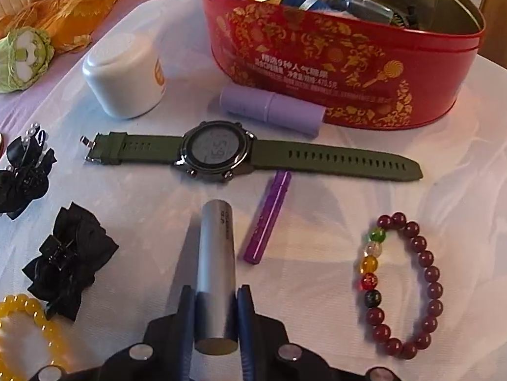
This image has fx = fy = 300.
(1) For my lab report, what is the width of the silver tube, in mm? Tell me briefly.
Solution: The silver tube is roughly 18 millimeters across.
(2) Please determine how far apart the purple stick at (267, 216) and the red tin at (338, 59) are. Use mm. Use a full sentence.
Solution: A straight line from the purple stick to the red tin would be 105 millimeters long.
(3) Which of these is closer to the viewer: the silver tube or the black flower clip? Use a full sentence.
Solution: Measured from the camera, the closer of the silver tube and the black flower clip is the silver tube.
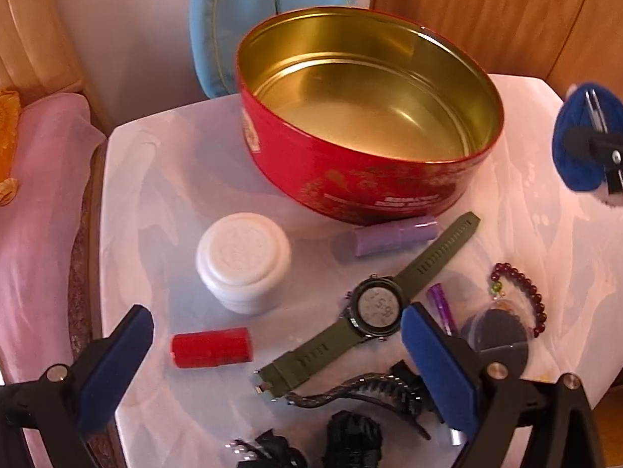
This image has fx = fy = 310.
(4) For my lab report, what is the width of the white jar, in mm? Tell me briefly.
Solution: The white jar is roughly 58 millimeters across.
